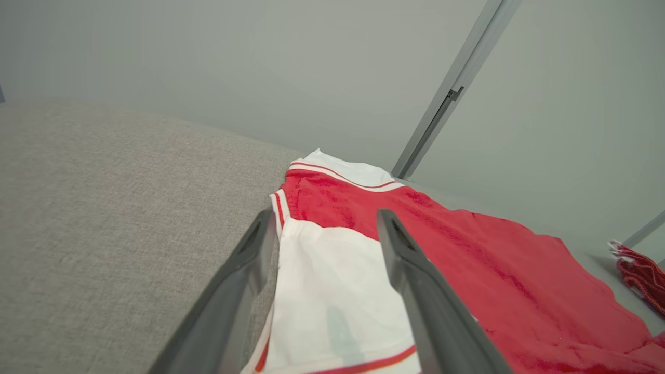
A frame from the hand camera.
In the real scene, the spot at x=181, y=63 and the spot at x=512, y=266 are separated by 0.626 m, point to point.
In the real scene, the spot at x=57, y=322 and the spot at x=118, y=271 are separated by 0.034 m, point to point.
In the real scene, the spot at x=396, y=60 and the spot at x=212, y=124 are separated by 0.425 m, point to point.
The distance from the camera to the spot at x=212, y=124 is 0.577 m.
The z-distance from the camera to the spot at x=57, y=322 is 0.115 m.
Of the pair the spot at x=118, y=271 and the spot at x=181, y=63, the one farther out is the spot at x=181, y=63.
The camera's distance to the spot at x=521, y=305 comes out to 0.225 m.
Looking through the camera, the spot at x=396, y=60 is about 0.542 m away.
